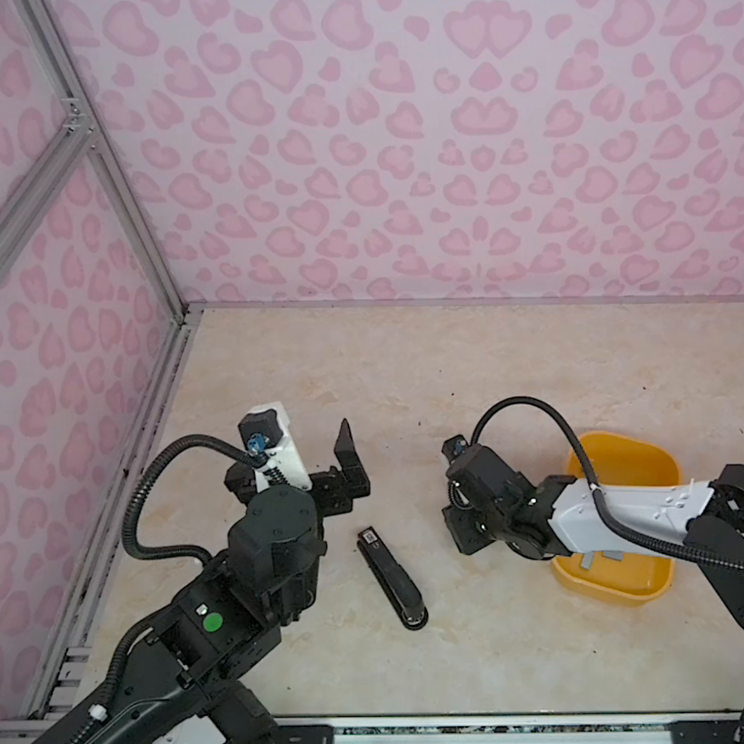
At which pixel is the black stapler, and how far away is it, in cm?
(401, 589), 85.8 cm
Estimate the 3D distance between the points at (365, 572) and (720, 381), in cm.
68.2
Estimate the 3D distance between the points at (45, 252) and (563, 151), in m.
0.787
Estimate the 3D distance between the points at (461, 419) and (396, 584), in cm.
30.0
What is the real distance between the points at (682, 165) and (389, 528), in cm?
75.1
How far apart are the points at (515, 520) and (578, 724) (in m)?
0.291
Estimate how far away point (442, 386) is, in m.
1.112
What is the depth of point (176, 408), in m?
1.093
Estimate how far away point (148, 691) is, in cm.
48.3
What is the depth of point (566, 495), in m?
0.668
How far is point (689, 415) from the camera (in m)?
1.072
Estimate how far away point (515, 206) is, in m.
1.105
